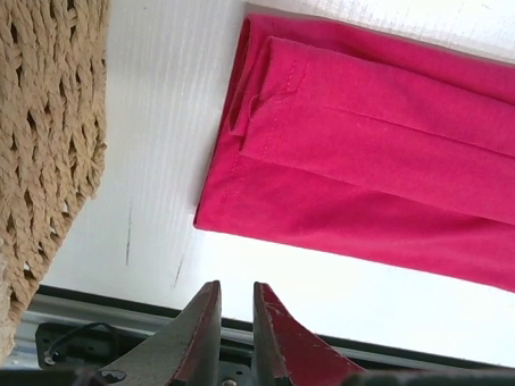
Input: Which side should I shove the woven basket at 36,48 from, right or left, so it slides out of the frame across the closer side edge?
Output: right
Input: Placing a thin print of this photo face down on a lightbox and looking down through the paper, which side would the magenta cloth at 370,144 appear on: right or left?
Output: left
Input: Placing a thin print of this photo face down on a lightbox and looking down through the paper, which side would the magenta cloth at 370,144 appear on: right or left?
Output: left
